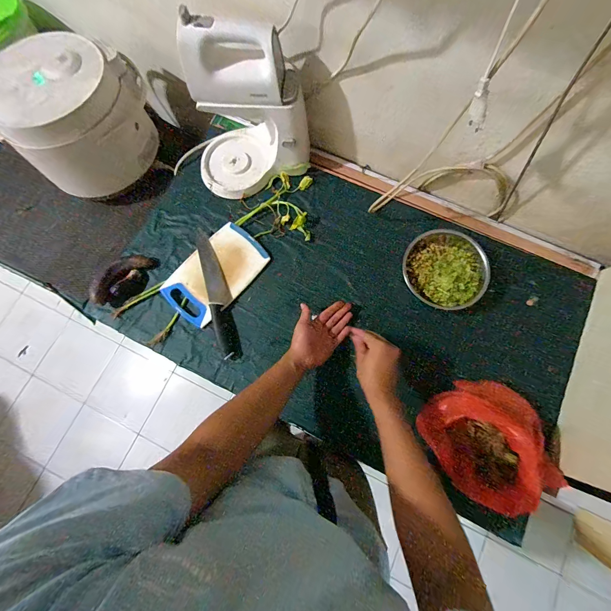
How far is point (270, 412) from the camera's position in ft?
1.699

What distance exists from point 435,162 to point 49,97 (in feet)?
2.824

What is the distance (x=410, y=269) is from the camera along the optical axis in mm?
686

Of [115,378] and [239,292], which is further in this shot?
[115,378]

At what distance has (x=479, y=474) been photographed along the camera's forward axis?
57.9 cm

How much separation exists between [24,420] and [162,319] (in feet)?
4.045

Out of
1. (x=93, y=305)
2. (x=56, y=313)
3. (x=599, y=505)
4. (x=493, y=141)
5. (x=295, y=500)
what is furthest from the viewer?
(x=56, y=313)

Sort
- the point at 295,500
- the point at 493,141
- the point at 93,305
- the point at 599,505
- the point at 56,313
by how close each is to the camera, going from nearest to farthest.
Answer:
the point at 295,500
the point at 599,505
the point at 493,141
the point at 93,305
the point at 56,313

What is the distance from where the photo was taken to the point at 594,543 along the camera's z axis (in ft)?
1.550

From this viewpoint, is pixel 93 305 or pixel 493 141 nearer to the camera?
pixel 493 141

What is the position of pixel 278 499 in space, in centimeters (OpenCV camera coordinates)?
(-3.7, 26.0, 40.6)

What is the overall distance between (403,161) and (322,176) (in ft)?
0.657

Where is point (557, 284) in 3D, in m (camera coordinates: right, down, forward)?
(0.585, -0.048, 0.705)

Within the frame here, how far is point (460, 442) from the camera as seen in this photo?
581 millimetres

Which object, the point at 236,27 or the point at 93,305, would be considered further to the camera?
the point at 93,305

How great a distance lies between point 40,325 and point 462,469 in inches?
71.12

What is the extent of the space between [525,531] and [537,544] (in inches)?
1.05

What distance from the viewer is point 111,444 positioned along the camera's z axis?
1.563m

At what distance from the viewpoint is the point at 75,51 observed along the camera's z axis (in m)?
0.664

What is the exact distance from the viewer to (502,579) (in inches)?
22.88

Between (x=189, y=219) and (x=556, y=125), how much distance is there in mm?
754

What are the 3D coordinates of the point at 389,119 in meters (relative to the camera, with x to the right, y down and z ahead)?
(0.183, -0.406, 0.661)

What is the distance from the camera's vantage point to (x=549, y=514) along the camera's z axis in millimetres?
551
